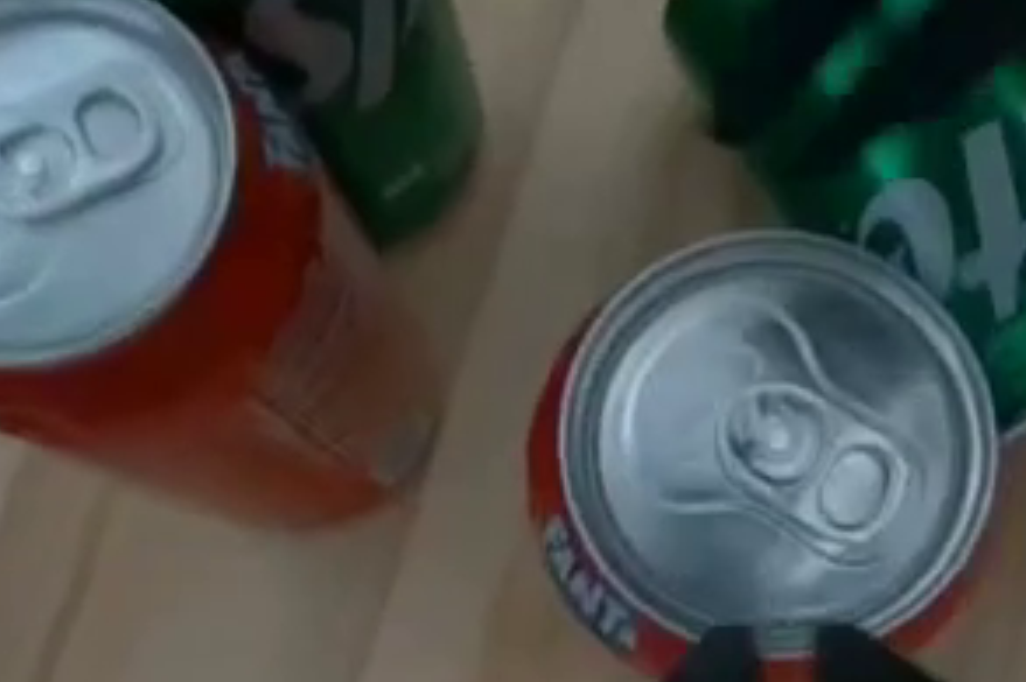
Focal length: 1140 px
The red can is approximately 5.8 cm in width.
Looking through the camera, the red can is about 13.9 cm away.
